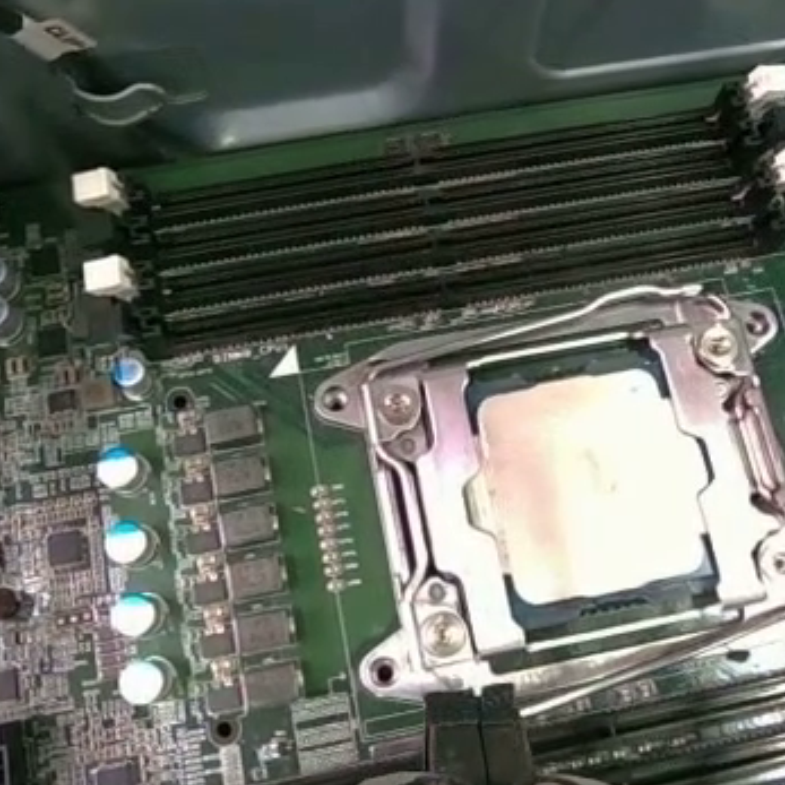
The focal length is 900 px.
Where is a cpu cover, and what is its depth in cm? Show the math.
Location: (419, 507)
Edges: (386, 548), (780, 454)
Size in pixels = √((780 − 386)² + (548 − 454)²) = 405 px
Physical size ≈ 8.3 cm
Distance from the camera = focal length × physical size ÷ size in pixels = 900 × 8.3 ÷ 405 = 18.4 cm
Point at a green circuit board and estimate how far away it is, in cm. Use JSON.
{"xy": [37, 575], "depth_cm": 17.8}
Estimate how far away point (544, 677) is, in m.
0.175
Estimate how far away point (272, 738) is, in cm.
17.2
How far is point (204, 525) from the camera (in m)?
0.181
